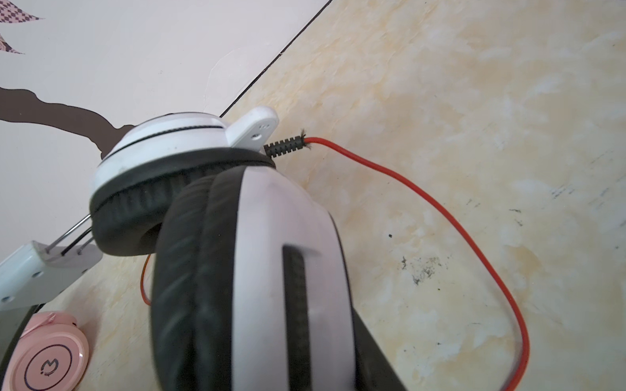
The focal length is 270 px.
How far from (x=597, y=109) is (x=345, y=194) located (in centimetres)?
20.2

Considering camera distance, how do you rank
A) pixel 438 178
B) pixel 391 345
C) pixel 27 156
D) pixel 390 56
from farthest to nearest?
pixel 27 156
pixel 390 56
pixel 438 178
pixel 391 345

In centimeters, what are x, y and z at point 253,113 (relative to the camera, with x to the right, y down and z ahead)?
(-3.4, -4.3, 14.2)

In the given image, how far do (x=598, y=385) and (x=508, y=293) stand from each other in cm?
5.1

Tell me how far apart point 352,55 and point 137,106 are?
0.398 m

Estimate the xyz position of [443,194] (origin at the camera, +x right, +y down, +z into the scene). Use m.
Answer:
(0.113, -0.002, 0.247)

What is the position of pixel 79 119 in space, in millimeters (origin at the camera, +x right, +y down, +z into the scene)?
(-419, -127, 428)

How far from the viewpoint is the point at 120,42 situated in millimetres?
389

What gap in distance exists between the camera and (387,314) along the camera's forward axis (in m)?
0.235

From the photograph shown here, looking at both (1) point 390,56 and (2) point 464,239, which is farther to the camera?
(1) point 390,56

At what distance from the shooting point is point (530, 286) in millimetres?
201

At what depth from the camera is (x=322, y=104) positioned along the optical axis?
1.202 ft

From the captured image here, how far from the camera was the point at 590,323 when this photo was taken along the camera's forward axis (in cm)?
18.3

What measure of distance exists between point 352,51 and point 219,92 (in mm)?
280

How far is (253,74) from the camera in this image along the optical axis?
0.516 meters

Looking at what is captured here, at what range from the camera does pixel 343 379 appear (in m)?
0.063

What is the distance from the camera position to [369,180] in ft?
0.943

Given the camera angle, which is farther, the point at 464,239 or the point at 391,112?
the point at 391,112

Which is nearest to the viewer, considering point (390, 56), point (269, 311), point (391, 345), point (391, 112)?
point (269, 311)

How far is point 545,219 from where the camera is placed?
0.685 ft

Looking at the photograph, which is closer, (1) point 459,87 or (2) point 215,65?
(1) point 459,87

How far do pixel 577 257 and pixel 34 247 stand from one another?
12.83 inches

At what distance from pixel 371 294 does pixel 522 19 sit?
29.0cm
